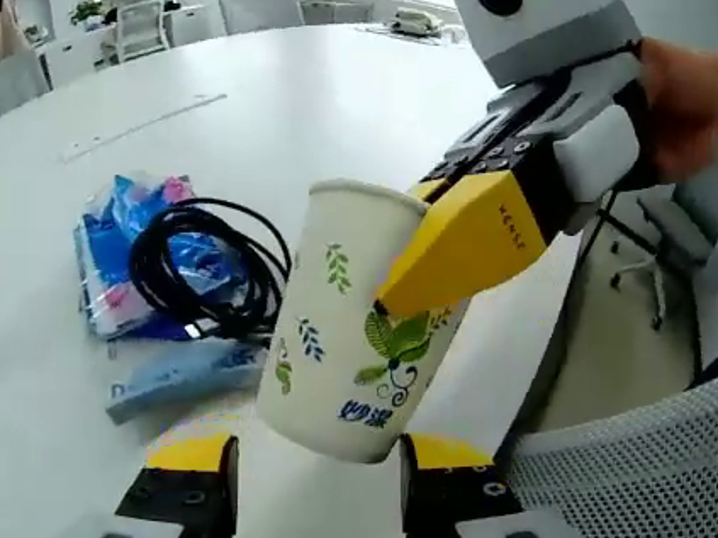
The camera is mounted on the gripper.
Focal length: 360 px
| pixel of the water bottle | not in frame |
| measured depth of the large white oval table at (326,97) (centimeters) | 55 |
